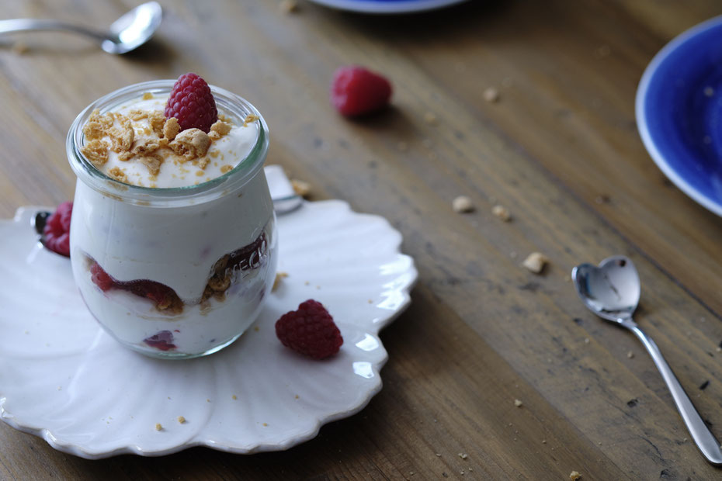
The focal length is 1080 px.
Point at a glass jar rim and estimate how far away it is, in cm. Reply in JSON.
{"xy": [168, 192], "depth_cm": 32.6}
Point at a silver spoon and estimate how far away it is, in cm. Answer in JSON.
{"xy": [619, 308], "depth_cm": 41.3}
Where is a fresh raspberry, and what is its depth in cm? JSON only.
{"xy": [310, 330], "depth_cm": 37.3}
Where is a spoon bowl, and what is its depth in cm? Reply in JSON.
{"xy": [609, 287], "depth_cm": 42.1}
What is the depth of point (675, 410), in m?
0.38
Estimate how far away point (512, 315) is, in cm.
41.2
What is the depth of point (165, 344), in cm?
36.5
